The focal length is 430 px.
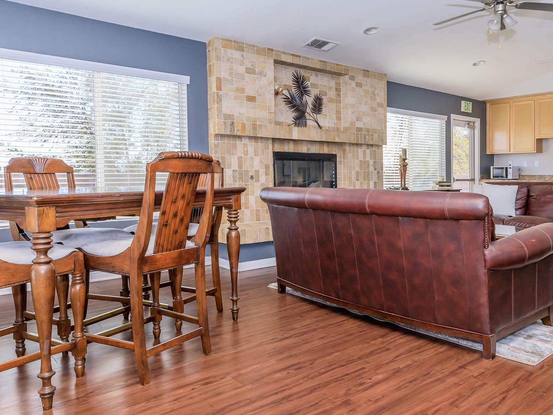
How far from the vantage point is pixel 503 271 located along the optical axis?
7.34 feet

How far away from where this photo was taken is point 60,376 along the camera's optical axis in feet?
7.32

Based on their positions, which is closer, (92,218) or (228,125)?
(92,218)

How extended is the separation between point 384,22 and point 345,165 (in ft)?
6.42

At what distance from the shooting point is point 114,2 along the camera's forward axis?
12.3ft

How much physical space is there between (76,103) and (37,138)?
1.56 ft

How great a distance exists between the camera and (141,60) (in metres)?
4.37

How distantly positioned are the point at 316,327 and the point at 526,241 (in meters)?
1.37

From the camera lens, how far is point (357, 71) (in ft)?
19.2

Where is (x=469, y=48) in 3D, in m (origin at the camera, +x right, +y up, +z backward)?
(2.58, 2.12, -5.56)

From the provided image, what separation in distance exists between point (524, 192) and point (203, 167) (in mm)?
4654

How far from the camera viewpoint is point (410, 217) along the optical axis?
2334 millimetres

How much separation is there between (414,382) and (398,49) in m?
4.41

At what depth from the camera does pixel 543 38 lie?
5489mm

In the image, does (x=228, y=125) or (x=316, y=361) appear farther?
(x=228, y=125)

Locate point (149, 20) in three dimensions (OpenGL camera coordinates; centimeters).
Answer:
(-122, 181, -413)

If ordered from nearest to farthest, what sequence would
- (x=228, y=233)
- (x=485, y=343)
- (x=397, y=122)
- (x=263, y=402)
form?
(x=263, y=402) → (x=485, y=343) → (x=228, y=233) → (x=397, y=122)

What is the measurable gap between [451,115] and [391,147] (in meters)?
1.76

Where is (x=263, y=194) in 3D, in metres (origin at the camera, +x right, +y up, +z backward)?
(-0.10, 0.10, -3.46)

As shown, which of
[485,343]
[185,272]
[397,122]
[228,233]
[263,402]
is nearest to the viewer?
[263,402]

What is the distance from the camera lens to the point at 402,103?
22.3ft

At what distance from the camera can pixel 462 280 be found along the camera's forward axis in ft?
7.36

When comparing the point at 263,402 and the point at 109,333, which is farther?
the point at 109,333
